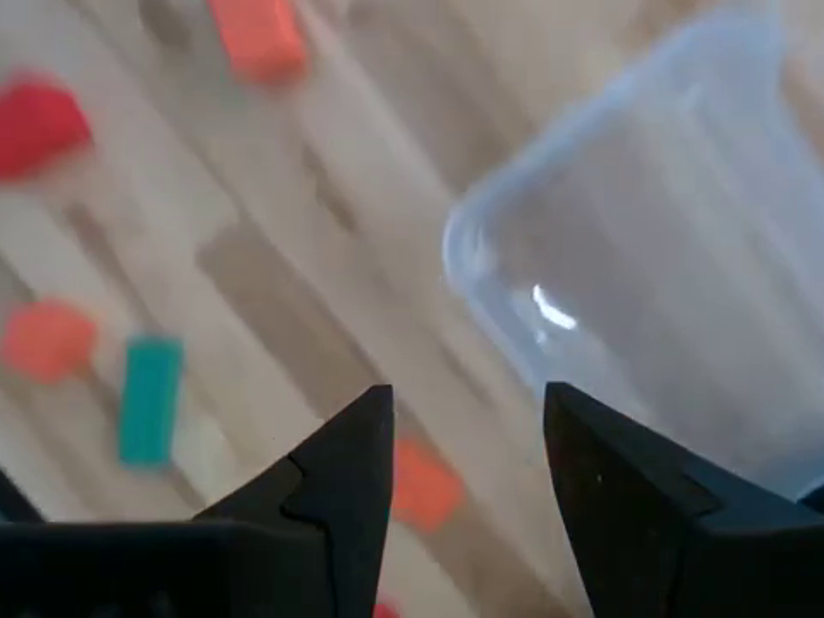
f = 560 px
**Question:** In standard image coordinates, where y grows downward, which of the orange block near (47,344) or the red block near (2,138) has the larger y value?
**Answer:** the orange block

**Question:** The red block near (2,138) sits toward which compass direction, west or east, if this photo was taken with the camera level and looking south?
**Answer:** east

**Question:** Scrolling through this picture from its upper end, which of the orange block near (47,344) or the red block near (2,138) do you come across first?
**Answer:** the red block

